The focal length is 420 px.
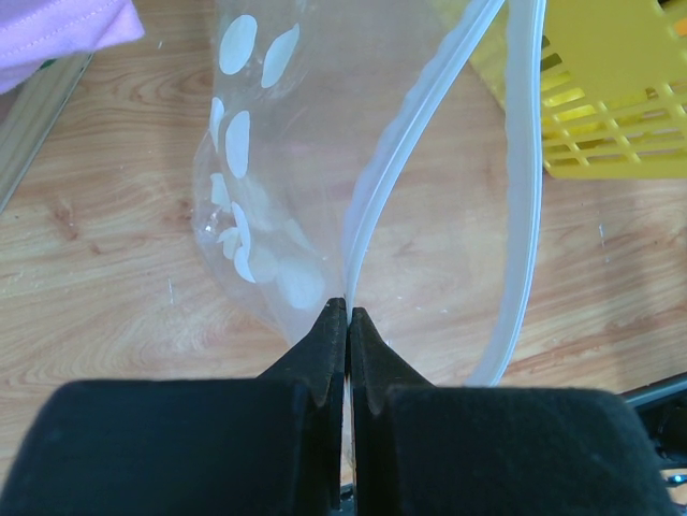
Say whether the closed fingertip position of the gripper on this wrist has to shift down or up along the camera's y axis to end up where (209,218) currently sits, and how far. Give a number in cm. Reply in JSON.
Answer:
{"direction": "up", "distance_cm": 5.5}

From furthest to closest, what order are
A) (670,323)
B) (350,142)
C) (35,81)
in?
(670,323), (350,142), (35,81)

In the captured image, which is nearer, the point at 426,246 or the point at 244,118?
the point at 244,118

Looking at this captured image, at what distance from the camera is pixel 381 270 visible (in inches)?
15.16

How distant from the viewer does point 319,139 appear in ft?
1.219

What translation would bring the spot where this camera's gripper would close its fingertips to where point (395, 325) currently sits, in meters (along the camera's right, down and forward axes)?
(0.043, 0.040, 0.241)

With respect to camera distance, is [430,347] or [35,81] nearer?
[35,81]

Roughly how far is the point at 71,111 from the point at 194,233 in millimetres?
133

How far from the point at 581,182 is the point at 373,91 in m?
0.231

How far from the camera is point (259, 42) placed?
34.8 cm

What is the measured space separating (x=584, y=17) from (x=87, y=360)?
0.431m

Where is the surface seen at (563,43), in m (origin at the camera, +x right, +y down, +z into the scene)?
(0.142, -0.146, 0.277)

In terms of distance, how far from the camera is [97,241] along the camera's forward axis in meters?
0.335

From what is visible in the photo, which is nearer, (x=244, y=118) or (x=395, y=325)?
(x=244, y=118)

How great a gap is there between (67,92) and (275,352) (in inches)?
10.37

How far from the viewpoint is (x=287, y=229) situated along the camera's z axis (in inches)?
14.13

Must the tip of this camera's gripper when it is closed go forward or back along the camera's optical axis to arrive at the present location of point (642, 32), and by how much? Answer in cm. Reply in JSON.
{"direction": "forward", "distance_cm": 7.9}

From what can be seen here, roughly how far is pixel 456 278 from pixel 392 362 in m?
0.322

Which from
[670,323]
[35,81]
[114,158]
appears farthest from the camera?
[670,323]

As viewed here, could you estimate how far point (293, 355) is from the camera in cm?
9.5

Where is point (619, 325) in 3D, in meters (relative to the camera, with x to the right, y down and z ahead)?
(0.288, 0.068, 0.444)

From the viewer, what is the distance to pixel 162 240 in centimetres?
34.5

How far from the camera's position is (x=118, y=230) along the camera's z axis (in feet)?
1.108

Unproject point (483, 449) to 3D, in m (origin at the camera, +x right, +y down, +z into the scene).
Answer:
(0.010, 0.014, 0.031)

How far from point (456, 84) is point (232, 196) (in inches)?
9.08

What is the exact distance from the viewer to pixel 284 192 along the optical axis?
363 mm

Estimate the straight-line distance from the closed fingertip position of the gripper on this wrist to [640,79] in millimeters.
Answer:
239
